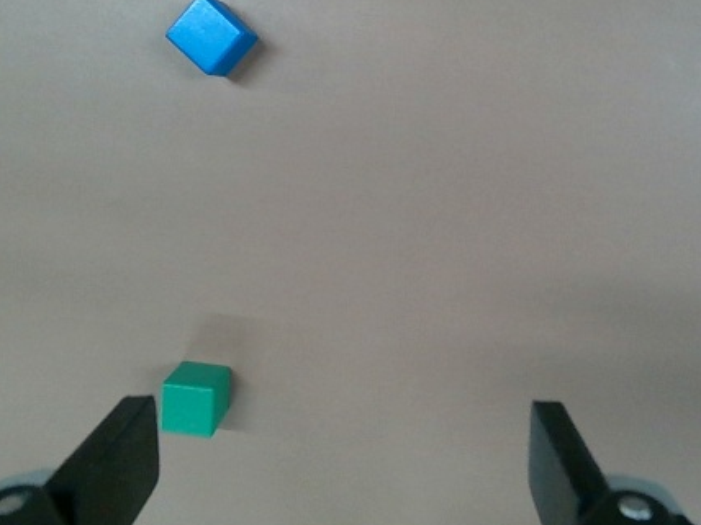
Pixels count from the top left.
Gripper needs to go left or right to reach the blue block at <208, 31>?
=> From what I can see, left.
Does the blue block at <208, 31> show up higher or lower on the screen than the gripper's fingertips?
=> In the 2D image, the blue block at <208, 31> appears higher than the gripper's fingertips.
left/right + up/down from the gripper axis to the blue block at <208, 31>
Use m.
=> Shift 0.139 meters left and 0.145 meters up.
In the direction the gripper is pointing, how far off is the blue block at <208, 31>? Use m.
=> 0.385 meters in the pointing direction.
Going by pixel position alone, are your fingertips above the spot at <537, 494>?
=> Yes.
